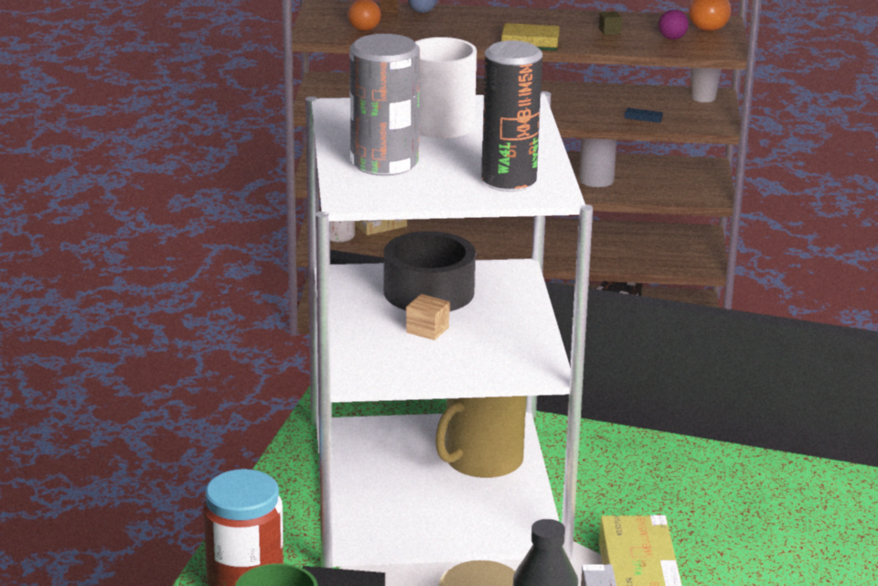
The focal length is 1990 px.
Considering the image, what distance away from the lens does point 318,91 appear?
388.8 centimetres

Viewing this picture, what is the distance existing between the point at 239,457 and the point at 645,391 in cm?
146.0

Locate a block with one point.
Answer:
[427,317]

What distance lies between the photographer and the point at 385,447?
219.1cm

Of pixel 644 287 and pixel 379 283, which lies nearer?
pixel 379 283

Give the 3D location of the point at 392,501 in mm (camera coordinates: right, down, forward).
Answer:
(-49, 220, 2098)

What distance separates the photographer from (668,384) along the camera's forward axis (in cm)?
225.6

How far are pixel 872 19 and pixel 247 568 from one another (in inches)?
162.04

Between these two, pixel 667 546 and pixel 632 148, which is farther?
pixel 632 148

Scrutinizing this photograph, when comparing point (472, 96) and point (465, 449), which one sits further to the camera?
point (465, 449)

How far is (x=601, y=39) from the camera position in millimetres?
3739

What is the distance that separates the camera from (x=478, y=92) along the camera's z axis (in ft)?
12.786

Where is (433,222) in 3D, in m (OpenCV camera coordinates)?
(-0.010, -0.145, 4.069)

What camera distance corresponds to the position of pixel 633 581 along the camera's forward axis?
193.2 cm

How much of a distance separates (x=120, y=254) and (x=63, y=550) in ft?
3.582

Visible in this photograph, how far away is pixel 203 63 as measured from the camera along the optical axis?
5.269m

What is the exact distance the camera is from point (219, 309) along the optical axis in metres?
4.078

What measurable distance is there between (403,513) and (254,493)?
8.47 inches

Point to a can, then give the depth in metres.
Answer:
(384,104), 1.855 metres
